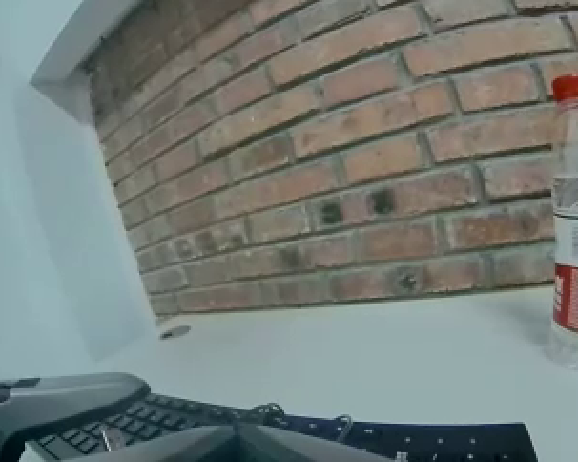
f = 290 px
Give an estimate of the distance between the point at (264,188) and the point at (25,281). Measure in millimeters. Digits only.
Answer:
536
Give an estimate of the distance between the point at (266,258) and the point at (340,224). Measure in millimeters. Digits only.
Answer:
151
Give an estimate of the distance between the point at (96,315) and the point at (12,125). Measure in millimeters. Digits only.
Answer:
500
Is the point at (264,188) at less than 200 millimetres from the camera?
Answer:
nope
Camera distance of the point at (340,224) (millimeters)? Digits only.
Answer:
463
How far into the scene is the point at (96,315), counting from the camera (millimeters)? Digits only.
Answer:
565
